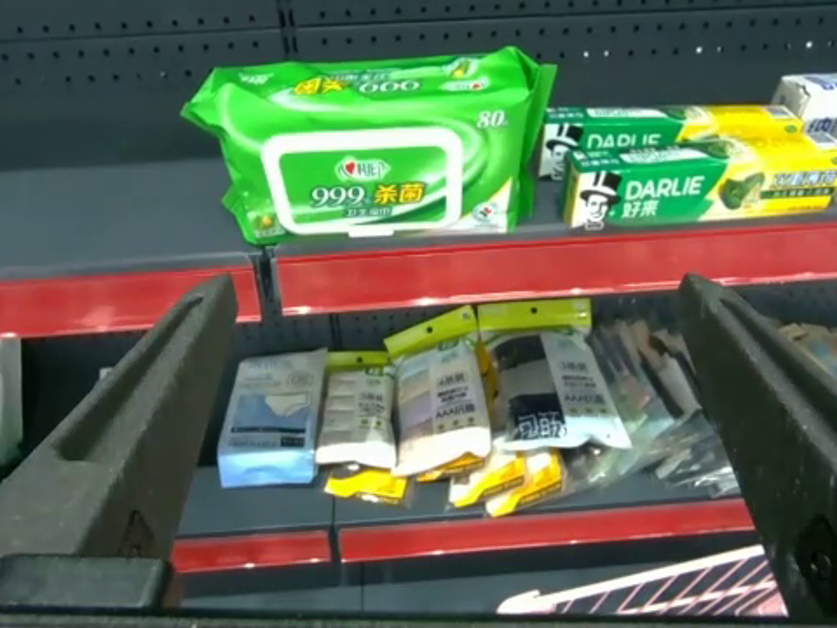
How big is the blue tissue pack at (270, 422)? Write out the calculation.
Real size ≈ 17.3 cm
Edge pixels: (264, 484), (277, 355)
Apparent size = √((277 - 264)² + (484 - 355)²) = 130 px
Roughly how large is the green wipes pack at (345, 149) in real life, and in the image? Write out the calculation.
Real size ≈ 18.2 cm
Edge pixels: (225, 158), (536, 137)
Apparent size = √((536 - 225)² + (158 - 137)²) = 312 px
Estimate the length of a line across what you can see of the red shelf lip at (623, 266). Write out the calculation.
Real size ≈ 3.9 cm
Edge pixels: (622, 235), (625, 291)
Apparent size = √((625 - 622)² + (291 - 235)²) = 56 px
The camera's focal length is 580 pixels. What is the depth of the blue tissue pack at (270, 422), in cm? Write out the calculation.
Depth = focal length · real size / apparent size = 580 · 17.3 / 130 = 77.2 cm
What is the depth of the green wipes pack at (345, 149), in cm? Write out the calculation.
Depth = focal length · real size / apparent size = 580 · 18.2 / 312 = 33.8 cm
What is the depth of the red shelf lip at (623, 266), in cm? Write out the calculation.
Depth = focal length · real size / apparent size = 580 · 3.9 / 56 = 40.4 cm
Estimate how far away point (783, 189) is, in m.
0.41
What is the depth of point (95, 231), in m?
0.41
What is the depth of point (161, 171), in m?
0.47
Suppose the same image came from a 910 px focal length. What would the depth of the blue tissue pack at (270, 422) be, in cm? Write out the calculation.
Depth = focal length · real size / apparent size = 910 · 17.3 / 130 = 121.1 cm
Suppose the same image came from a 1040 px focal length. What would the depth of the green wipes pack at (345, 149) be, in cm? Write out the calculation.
Depth = focal length · real size / apparent size = 1040 · 18.2 / 312 = 60.7 cm
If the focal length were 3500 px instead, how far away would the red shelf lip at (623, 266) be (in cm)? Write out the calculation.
Depth = focal length · real size / apparent size = 3500 · 3.9 / 56 = 243.8 cm
